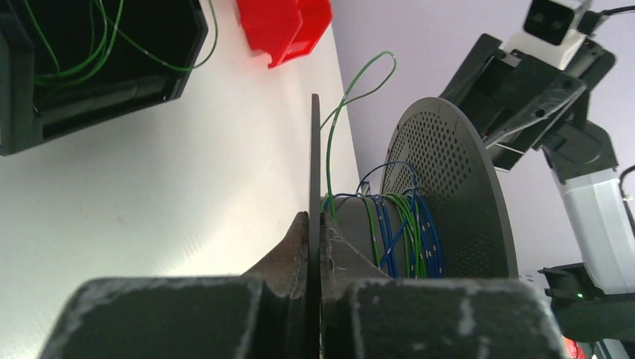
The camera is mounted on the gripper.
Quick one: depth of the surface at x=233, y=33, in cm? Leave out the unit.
36.9

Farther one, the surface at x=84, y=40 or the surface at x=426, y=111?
surface at x=84, y=40

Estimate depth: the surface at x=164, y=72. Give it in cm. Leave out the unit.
22.7

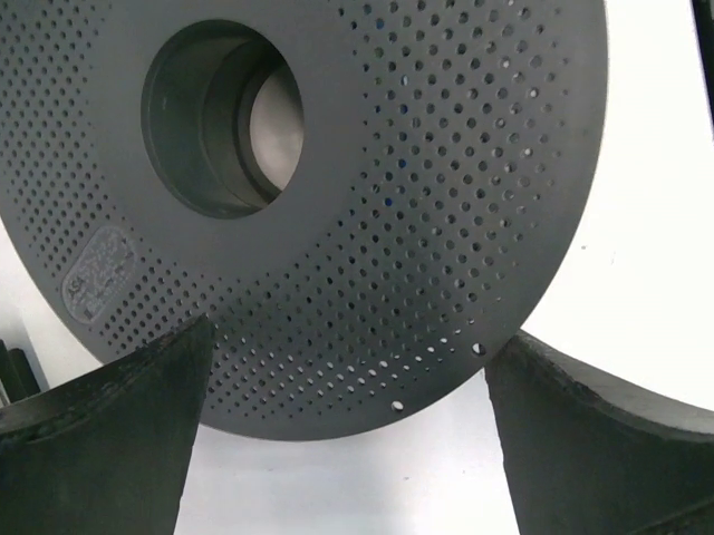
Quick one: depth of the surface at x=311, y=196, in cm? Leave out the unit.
12.9

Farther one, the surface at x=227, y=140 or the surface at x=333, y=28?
surface at x=227, y=140

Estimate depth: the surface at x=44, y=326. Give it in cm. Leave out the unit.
27.7

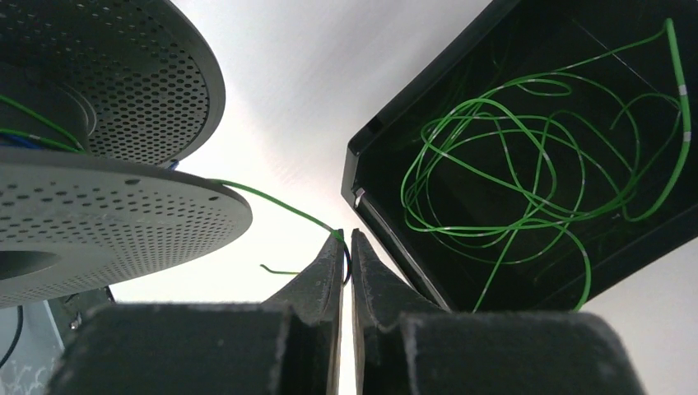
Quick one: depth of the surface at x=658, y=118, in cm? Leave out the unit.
17.9

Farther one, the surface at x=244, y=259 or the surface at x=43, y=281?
surface at x=244, y=259

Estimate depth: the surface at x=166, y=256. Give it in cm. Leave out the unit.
17.2

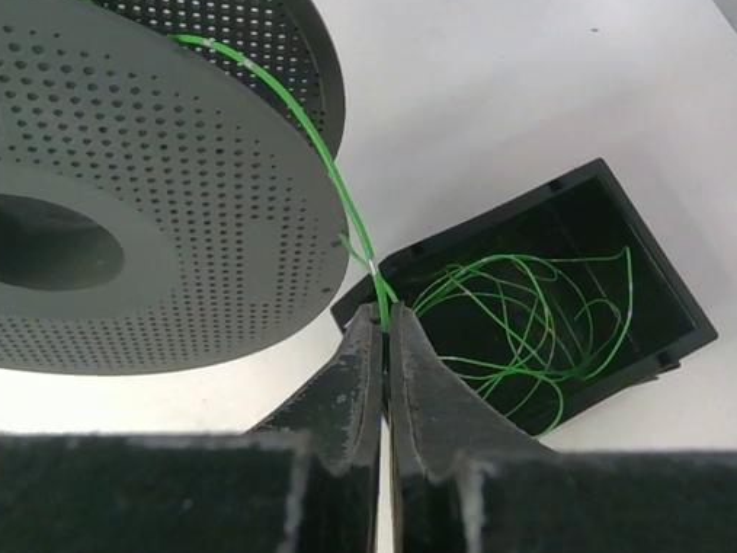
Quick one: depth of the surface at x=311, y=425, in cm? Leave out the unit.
8.1

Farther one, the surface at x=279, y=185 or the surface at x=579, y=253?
surface at x=579, y=253

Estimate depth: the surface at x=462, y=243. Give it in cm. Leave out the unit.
35.2

